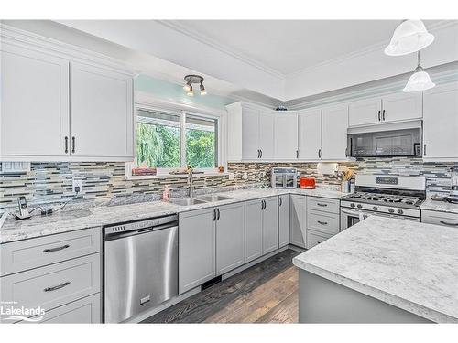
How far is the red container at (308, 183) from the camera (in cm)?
388.9
